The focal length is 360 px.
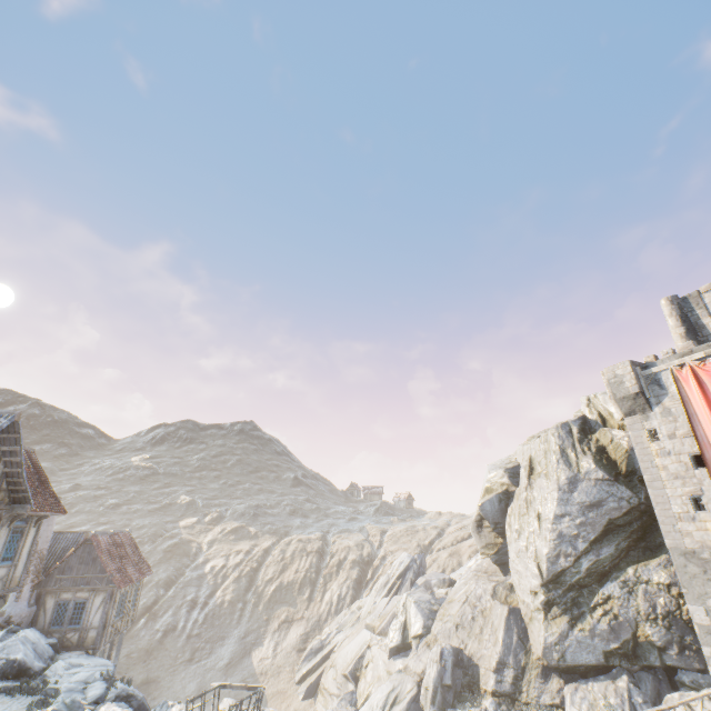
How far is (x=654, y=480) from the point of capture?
18281 mm

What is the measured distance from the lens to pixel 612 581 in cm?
1977

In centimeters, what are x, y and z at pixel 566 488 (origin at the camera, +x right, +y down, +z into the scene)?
(1344, 848, 2270)

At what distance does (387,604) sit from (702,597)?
28.9 m

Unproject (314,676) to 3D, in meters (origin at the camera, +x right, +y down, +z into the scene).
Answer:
(-3.95, 31.22, 34.62)

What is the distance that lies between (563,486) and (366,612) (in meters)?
29.4

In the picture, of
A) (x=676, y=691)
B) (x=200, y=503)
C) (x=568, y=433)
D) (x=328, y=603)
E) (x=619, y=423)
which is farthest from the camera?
(x=200, y=503)

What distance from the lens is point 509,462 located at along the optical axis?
33.4m

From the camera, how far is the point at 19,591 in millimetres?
20328

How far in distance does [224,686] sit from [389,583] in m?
32.7

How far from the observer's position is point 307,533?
6750 cm

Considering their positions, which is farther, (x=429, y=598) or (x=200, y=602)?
(x=200, y=602)

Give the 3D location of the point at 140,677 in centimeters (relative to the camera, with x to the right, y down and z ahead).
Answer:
(-2128, 3183, 3519)

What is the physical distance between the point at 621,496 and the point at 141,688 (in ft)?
148

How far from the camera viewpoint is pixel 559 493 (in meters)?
22.8

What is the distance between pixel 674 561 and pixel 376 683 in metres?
25.0

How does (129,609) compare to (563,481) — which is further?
(129,609)

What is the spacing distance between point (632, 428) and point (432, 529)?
5432 centimetres

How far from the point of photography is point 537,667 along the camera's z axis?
2227 centimetres

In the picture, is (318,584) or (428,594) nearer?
(428,594)

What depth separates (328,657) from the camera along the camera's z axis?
36500 mm

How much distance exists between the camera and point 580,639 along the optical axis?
784 inches

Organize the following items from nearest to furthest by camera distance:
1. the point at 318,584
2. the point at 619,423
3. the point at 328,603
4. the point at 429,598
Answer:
1. the point at 619,423
2. the point at 429,598
3. the point at 328,603
4. the point at 318,584
